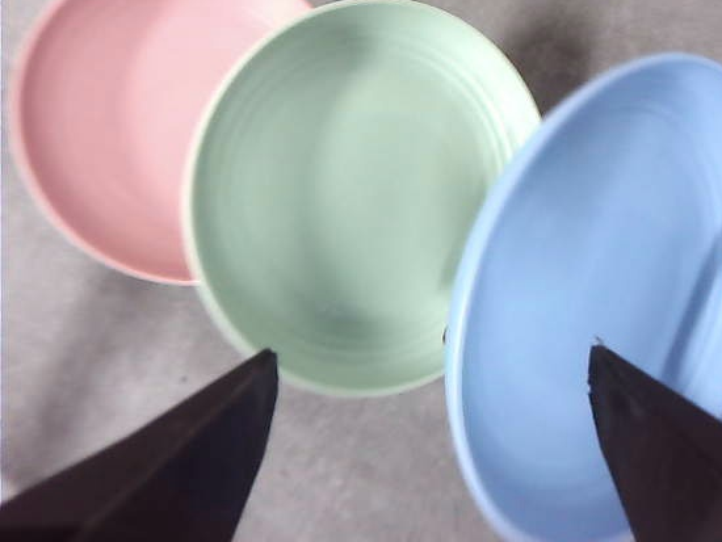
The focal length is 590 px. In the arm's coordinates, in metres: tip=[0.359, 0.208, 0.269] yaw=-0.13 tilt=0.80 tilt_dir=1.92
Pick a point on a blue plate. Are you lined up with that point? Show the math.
Blue plate: pixel (630, 291)
Spot straight below the gripper: (615, 403)
Error right in the image ≈ 0.022 m
Error up in the image ≈ 0.045 m
Image right, in the arm's axes = (cos(yaw), sin(yaw)) = (cos(-0.13), sin(-0.13)) = (0.992, -0.130)
Image up, in the arm's axes = (-sin(yaw), cos(yaw)) = (0.130, 0.992)
Move = error right × image right + error up × image up = 0.022 × (0.992, -0.130) + 0.045 × (0.130, 0.992) = (0.028, 0.042) m
Goal = tip + move = (0.359, 0.208) + (0.028, 0.042) = (0.387, 0.250) m
Length of the move = √(0.028² + 0.042²) = 0.050 m
Lined up (within 0.02 m)? 0.050 ≥ 0.02, so no
